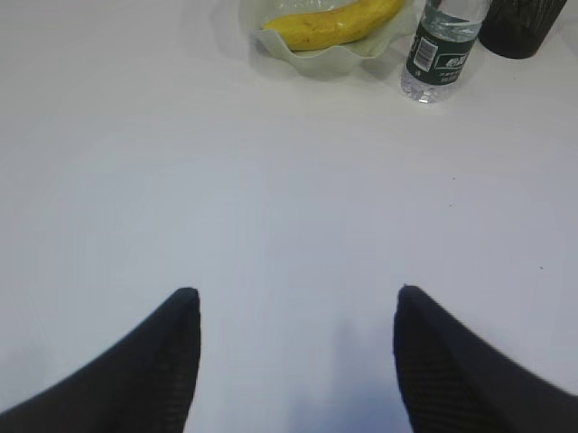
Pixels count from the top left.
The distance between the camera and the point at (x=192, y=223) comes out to 392 mm.
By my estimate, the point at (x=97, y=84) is 483 mm from the camera.
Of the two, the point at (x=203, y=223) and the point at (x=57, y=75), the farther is the point at (x=57, y=75).
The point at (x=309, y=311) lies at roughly 352 mm from the camera.
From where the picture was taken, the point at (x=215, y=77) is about 507 mm away.
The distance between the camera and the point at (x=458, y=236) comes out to 406 mm.
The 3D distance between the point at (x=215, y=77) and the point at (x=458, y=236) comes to 311 mm.
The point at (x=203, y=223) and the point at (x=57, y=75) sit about 253 mm from each other.
